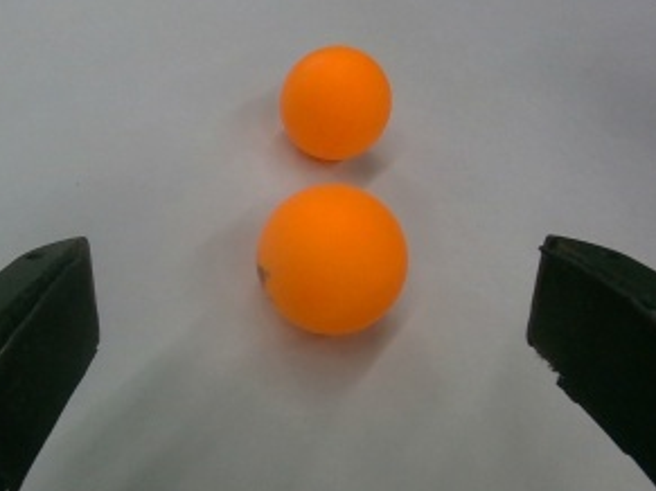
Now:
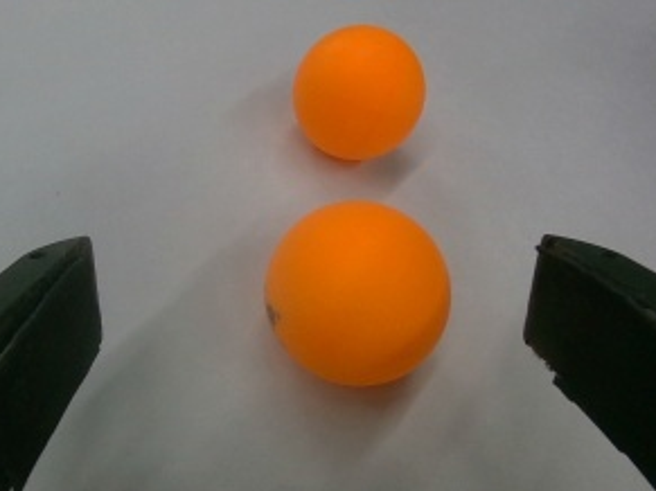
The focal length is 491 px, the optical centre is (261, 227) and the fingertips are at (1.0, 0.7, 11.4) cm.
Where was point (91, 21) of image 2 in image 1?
[96, 40]
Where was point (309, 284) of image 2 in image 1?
[293, 245]
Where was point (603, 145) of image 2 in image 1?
[548, 151]
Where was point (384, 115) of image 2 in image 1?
[357, 122]
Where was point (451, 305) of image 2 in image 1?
[410, 272]
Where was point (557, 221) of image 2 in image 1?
[507, 213]
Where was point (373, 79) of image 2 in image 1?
[347, 91]
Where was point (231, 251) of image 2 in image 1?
[226, 233]
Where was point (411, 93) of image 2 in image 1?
[380, 103]
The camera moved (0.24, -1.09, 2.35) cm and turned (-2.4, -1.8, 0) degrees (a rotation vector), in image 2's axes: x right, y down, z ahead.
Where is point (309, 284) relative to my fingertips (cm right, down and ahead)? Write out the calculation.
In image 1: (293, 245)
Lens distortion: small
With the camera's turn undone = (293, 245) rotated by (2.4, 1.8, 0) degrees = (309, 224)
Parallax in y = 224 - 284 = -60 px
Pixels from centre = 224 - 227 = -3 px
Depth = (focal length * move down - pixels from centre * move ahead) / parallax = (491 * (-1.09) - (-3) * 2.35) / (-60) = (-535.19 - (-7.05)) / (-60) = -528.14 / (-60) = 8.8 cm
Right of the camera = (x - centre x) * depth / focal length = (309 - 261) * 8.8 / 491 = 0.9 cm
Down from the camera = (y - centre y) * depth / focal length = (284 - 227) * 8.8 / 491 = 1.0 cm
From the fingertips = (right, down, depth) - fingertips = (0.9, 1.0, 8.8) - (1.0, 0.7, 11.4) = (-0.1, 0.3, -2.6) cm
Is that point where the fingertips would close? maybe
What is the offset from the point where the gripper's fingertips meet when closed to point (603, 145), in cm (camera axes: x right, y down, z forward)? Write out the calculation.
In image 1: (548, 151)
Lens distortion: small
With the camera's turn undone = (548, 151) rotated by (2.4, 1.8, 0) degrees = (571, 128)
Parallax in x = 571 - 603 = -32 px
Pixels from centre = 571 - 261 = 310 px
Depth = (focal length * move right - pixels from centre * move ahead) / parallax = (491 * 0.24 - 310 * 2.35) / (-32) = (117.84 - 728.5) / (-32) = -610.66 / (-32) = 19.1 cm
Right of the camera = (x - centre x) * depth / focal length = (603 - 261) * 19.1 / 491 = 13.3 cm
Down from the camera = (y - centre y) * depth / focal length = (145 - 227) * 19.1 / 491 = -3.2 cm
From the fingertips = (right, down, depth) - fingertips = (13.3, -3.2, 19.1) - (1.0, 0.7, 11.4) = (12.3, -3.9, 7.7) cm
Is that point where the fingertips would close? no
